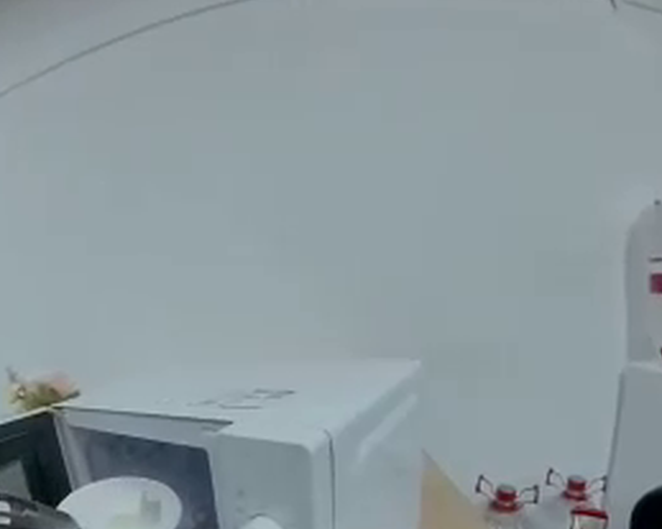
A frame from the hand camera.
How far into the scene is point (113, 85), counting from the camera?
I'd estimate 123.0 cm.
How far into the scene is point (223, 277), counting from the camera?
I'd estimate 115.5 cm.
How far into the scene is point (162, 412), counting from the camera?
I'd estimate 33.0 cm.
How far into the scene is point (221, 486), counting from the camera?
I'd estimate 25.7 cm.
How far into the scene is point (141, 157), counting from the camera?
I'd estimate 119.2 cm.
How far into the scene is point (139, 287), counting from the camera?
I'd estimate 112.1 cm.
